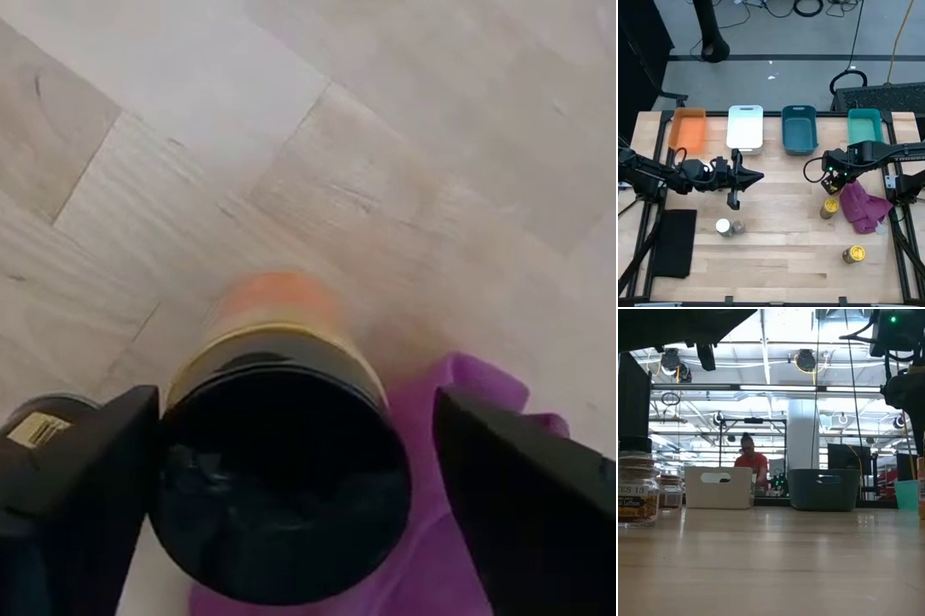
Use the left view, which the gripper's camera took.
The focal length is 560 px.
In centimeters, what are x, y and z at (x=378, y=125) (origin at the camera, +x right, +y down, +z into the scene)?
(2.3, -6.0, 18.7)

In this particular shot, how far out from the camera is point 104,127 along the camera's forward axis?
18.1 centimetres

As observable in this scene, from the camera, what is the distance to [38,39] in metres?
0.174

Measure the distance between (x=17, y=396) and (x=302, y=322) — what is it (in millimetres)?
140

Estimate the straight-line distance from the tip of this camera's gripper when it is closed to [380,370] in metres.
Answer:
0.099

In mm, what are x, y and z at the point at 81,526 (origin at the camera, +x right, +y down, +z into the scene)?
(-28, 27, 65)

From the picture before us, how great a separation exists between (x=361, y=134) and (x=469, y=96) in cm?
3.6

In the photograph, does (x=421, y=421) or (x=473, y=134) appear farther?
(x=473, y=134)

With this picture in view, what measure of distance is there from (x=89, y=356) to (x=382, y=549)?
141mm

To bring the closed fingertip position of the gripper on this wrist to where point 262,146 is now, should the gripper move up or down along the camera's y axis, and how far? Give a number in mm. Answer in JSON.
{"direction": "up", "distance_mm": 73}

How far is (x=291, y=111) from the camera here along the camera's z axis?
18.4 centimetres

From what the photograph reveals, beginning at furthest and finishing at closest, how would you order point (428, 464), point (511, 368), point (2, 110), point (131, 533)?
point (511, 368), point (2, 110), point (428, 464), point (131, 533)

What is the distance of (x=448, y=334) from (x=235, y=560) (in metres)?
0.133

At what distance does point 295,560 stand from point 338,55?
0.153 meters

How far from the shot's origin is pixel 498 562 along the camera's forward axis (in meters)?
0.085

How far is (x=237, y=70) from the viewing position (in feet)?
0.592

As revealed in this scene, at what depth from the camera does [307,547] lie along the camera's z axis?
91 mm

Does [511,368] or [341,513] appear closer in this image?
[341,513]

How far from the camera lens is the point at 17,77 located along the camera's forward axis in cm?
17.6

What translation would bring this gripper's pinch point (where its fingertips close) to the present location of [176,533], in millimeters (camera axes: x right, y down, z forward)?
(-20, 18, -20)

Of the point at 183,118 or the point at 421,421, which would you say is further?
the point at 183,118

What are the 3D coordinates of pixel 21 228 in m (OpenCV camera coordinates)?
(-0.102, -0.028, 0.186)

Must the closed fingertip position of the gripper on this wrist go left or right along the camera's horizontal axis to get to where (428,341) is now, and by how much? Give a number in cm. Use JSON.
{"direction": "right", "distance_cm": 4.4}

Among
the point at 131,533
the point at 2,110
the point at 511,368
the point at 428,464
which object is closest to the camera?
the point at 131,533

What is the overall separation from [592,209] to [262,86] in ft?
0.388

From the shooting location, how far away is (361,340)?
0.662 ft

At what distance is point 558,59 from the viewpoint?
187 mm
